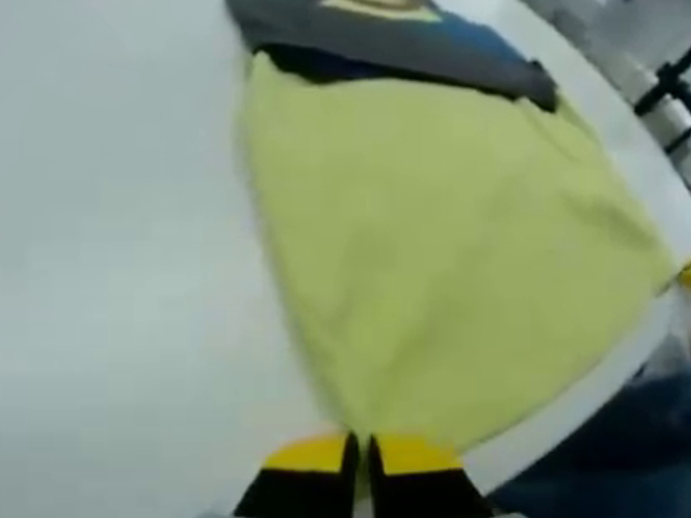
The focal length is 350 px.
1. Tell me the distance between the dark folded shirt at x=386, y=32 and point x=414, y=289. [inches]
9.8 inches
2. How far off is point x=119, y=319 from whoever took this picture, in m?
0.116 metres
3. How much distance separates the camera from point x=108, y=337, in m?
0.111 metres
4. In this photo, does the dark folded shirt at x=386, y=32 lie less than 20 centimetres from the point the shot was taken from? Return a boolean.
false
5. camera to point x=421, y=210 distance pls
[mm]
175 millimetres
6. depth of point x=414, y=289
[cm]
15.1 centimetres
